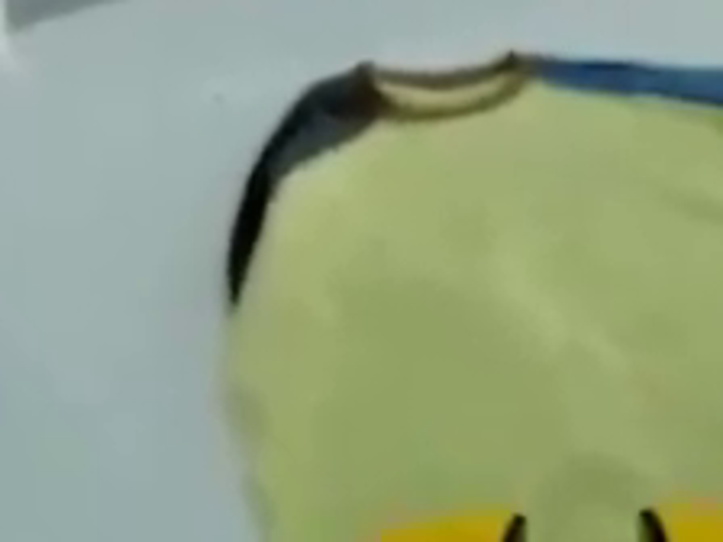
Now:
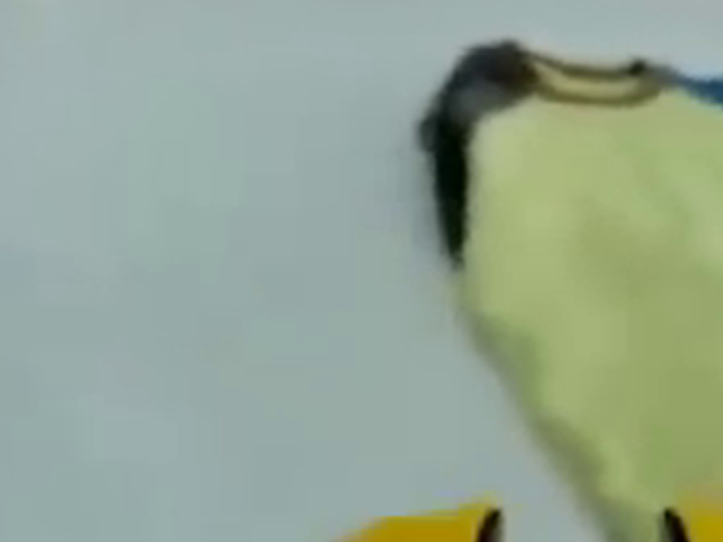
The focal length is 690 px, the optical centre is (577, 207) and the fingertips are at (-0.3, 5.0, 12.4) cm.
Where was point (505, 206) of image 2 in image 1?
[307, 262]
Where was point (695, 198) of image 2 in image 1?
[545, 210]
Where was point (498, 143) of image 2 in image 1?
[307, 192]
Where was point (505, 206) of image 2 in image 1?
[307, 262]
